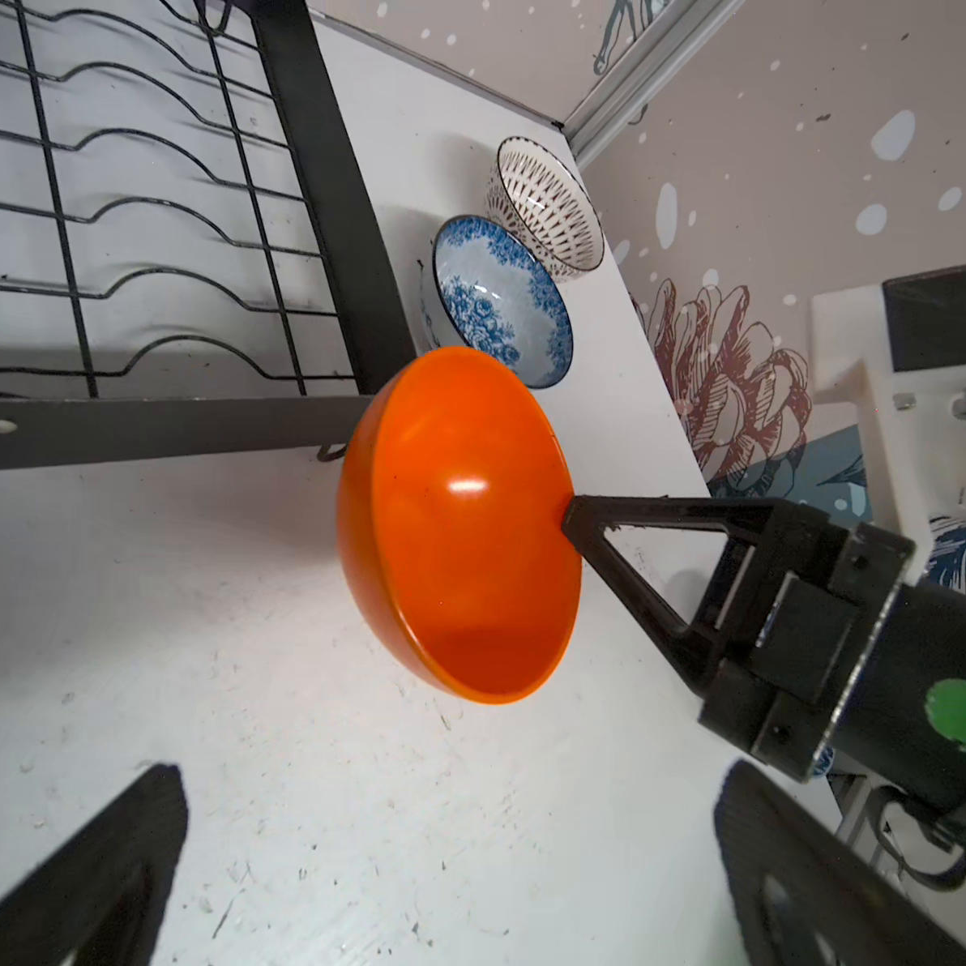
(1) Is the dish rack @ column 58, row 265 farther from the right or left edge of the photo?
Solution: right
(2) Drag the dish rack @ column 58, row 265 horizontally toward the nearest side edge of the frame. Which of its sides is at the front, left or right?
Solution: left
